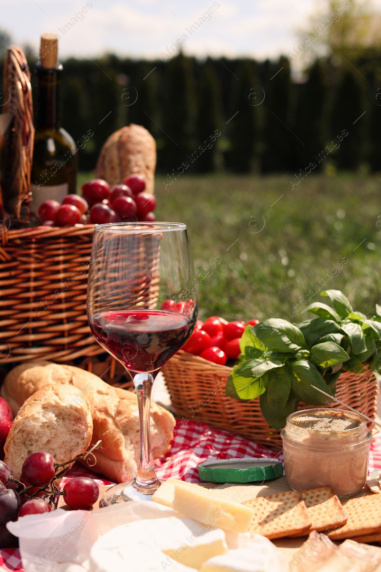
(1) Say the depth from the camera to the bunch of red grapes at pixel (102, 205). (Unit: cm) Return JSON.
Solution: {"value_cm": 102.2}
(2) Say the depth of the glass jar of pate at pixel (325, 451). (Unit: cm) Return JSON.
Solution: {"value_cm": 77.8}
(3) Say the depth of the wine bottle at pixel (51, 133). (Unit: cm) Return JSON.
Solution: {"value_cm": 111.3}
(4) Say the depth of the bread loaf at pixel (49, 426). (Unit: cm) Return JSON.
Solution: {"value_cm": 81.2}
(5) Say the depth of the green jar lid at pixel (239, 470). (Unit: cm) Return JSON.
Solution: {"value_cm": 81.5}
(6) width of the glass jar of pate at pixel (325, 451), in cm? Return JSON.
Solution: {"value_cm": 7.9}
